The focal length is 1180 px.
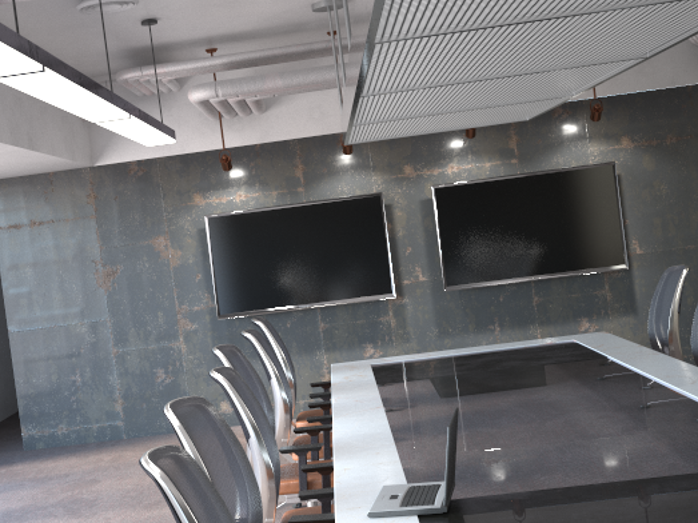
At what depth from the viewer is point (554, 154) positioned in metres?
10.8

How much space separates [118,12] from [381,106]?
2.56 meters

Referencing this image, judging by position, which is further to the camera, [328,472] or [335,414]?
[335,414]

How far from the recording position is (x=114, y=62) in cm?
1002

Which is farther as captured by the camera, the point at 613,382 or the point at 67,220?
the point at 67,220

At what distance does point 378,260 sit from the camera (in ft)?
35.0

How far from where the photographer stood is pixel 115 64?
10174 millimetres

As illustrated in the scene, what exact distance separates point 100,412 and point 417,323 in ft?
9.92

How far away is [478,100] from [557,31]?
244cm

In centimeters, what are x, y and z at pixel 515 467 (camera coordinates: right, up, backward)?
(61, -76, -445)

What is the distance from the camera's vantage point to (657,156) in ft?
35.5

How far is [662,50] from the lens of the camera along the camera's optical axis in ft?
17.5

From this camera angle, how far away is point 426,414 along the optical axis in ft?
19.1

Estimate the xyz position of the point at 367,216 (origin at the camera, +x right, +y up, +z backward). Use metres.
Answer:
(0.16, 0.40, -10.66)

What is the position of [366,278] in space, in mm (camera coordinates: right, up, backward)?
(149, -150, -10678)

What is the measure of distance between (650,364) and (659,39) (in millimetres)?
2128

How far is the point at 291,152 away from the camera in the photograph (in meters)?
10.8

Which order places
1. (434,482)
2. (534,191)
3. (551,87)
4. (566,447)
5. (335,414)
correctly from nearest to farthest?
1. (434,482)
2. (566,447)
3. (335,414)
4. (551,87)
5. (534,191)

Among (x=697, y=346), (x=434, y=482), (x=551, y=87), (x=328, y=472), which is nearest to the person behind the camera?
(x=434, y=482)

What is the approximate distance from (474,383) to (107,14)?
358 cm

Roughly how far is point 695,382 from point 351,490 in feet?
7.36

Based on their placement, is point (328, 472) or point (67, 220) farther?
point (67, 220)

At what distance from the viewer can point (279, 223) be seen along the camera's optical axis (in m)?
10.6
